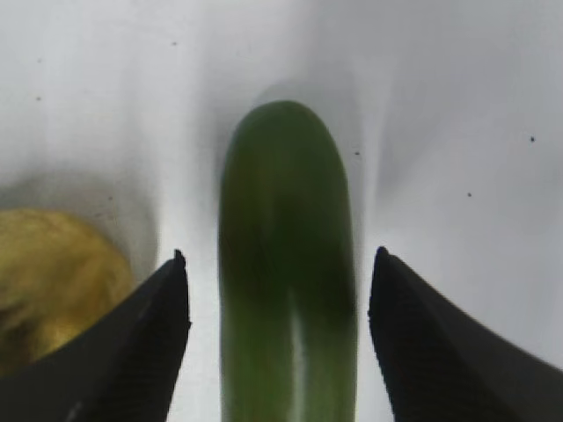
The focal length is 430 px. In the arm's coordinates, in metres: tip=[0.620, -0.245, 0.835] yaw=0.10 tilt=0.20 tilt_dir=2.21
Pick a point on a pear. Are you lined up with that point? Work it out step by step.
Pear: pixel (53, 273)
Spot straight below the gripper: (279, 285)
Gap right in the image ≈ -0.064 m
Gap up in the image ≈ 0.002 m
Image right, in the arm's axes = (cos(yaw), sin(yaw)) = (cos(0.10), sin(0.10)) = (0.995, 0.100)
Image up, in the arm's axes = (-sin(yaw), cos(yaw)) = (-0.100, 0.995)
Move = gap right * image right + gap up * image up = -0.064 * (0.995, 0.100) + 0.002 * (-0.100, 0.995) = (-0.064, -0.004) m
Goal = tip + move = (0.620, -0.245) + (-0.064, -0.004) = (0.556, -0.249) m
Length of the move = sqrt((-0.064)^2 + (-0.004)^2) = 0.064 m
Lined up (within 0.02 m)? 0.064 >= 0.02, so no
